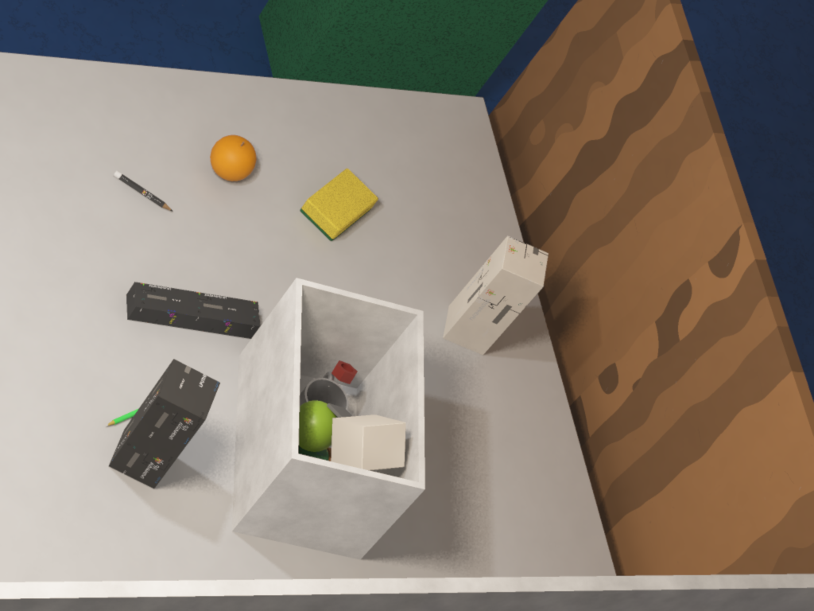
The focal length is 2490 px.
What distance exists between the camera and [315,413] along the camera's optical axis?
3534 millimetres

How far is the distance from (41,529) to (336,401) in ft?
1.65

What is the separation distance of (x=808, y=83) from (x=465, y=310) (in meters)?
2.16

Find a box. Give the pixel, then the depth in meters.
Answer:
(496, 295), 3.802 meters

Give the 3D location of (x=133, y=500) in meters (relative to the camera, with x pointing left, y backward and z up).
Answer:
(0.385, -3.500, -0.273)

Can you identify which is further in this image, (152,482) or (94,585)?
(152,482)

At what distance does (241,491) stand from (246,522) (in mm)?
50

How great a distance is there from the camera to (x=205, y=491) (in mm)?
3561

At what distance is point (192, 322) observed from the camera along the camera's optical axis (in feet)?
12.09

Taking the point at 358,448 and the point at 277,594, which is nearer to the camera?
the point at 277,594

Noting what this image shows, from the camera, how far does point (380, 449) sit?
346.9 centimetres

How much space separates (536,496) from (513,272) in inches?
13.76

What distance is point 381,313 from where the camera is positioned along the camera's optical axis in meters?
3.61

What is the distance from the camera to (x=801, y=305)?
211.26 inches

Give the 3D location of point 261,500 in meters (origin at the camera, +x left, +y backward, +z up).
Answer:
(0.202, -3.472, -0.271)

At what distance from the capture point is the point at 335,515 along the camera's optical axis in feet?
11.51

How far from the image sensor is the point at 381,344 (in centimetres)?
367.6
